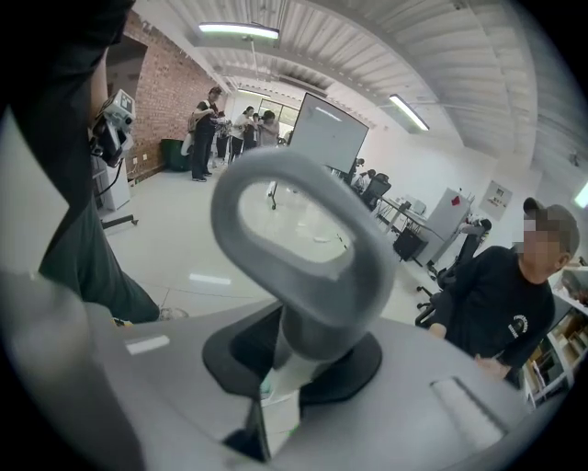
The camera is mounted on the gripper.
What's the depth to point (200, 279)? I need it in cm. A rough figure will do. I'd estimate 88 centimetres.
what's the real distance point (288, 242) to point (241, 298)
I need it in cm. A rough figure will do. Estimated: 83 centimetres.
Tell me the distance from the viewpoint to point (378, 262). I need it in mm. Looks like 61 millimetres.
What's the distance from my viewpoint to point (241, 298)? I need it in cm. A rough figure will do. Point (241, 298) sits about 88 centimetres away.
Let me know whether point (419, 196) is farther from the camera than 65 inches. yes
